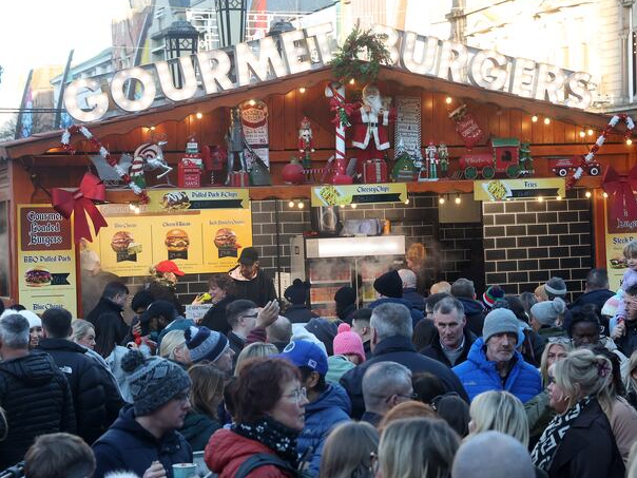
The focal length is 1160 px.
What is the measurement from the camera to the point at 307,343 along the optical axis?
621cm

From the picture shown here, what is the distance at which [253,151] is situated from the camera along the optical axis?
1725 cm

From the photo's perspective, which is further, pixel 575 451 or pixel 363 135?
pixel 363 135

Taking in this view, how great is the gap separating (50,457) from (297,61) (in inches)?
507

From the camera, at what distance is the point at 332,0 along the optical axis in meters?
43.9

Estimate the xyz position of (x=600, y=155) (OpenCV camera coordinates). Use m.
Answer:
(4.59, -1.35, 18.76)

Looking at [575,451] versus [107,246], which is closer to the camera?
[575,451]

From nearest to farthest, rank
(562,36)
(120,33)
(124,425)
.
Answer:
(124,425) → (562,36) → (120,33)

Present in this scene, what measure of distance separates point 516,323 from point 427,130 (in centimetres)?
1073

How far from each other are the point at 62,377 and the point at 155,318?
3.58 m

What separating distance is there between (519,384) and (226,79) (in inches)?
386

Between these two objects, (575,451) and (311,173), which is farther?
(311,173)

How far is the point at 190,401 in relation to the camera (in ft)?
21.7

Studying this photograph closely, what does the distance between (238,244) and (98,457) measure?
13304mm

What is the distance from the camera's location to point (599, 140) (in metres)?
17.8

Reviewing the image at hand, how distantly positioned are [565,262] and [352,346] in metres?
11.7

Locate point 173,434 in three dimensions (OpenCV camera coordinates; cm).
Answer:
(-70, 94, 560)

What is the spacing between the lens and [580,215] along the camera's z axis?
19.2 m

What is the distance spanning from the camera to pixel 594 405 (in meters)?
6.00

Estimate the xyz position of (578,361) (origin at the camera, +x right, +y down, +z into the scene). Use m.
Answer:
(1.37, 0.65, 6.10)

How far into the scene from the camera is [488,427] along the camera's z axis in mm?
5357

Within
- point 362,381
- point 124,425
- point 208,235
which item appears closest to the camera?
point 124,425

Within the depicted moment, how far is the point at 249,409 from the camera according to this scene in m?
4.96
